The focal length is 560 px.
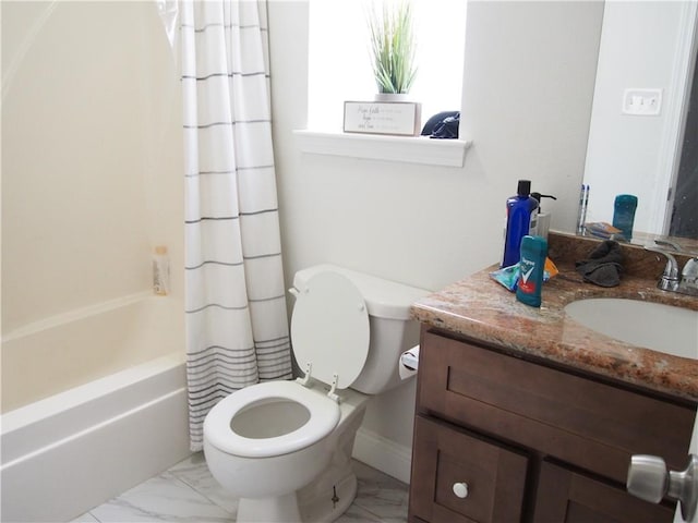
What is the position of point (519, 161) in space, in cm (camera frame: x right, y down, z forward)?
(48, -28, 155)

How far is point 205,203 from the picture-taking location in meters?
1.96

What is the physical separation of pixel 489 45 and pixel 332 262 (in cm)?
92

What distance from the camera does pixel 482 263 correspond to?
66.5 inches

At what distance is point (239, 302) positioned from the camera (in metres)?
2.01

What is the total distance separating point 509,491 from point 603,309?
0.46m

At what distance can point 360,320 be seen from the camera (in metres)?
1.72

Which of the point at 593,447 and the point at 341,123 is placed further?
the point at 341,123

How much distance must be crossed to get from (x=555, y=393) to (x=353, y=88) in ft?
4.89

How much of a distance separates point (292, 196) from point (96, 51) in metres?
1.07

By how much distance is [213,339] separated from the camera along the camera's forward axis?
207 cm

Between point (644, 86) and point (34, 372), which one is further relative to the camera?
point (34, 372)

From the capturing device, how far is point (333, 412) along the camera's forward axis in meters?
1.68

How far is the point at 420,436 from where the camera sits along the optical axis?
124 cm

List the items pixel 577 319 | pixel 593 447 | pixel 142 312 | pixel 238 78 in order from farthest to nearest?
pixel 142 312, pixel 238 78, pixel 577 319, pixel 593 447

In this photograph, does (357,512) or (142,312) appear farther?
(142,312)

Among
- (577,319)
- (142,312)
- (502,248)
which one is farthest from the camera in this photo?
(142,312)

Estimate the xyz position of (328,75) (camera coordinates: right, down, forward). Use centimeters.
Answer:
(-7, -69, 206)

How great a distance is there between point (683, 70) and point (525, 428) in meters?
0.90

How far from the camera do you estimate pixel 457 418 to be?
119 centimetres

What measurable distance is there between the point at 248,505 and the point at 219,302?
70 centimetres

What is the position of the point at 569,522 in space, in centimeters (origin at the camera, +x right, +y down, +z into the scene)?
(42, 50, 106)

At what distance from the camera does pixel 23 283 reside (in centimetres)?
225
